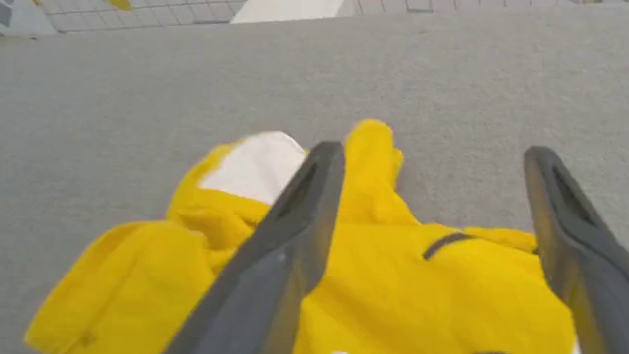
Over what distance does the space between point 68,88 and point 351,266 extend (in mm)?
364

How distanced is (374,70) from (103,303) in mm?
218

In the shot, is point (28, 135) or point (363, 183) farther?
point (28, 135)

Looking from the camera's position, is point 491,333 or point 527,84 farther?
point 527,84

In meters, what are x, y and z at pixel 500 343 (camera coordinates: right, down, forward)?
(0.062, 0.056, 0.156)

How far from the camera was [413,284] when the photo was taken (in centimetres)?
17.5

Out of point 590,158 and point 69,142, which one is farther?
point 69,142

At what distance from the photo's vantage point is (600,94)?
254 millimetres

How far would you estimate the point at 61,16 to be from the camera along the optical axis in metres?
1.264

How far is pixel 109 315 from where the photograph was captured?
197 mm

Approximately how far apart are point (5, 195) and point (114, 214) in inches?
3.98

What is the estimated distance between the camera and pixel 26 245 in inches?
12.49

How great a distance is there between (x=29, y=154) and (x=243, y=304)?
36.6 centimetres

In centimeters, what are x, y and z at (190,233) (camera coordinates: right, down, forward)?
(-4.7, 2.1, 20.3)

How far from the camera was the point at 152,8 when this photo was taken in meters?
1.144

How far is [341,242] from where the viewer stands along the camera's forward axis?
193 mm

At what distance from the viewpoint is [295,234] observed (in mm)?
89

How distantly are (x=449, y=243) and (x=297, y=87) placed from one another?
7.91 inches

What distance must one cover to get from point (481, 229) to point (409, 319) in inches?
2.79

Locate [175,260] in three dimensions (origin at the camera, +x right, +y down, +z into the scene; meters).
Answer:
(-0.050, 0.030, 0.195)

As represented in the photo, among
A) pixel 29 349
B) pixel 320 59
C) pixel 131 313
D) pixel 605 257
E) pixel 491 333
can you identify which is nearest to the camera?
pixel 605 257

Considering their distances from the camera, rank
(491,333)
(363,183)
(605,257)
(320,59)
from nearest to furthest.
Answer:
(605,257), (491,333), (363,183), (320,59)

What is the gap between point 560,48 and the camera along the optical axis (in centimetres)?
29.8
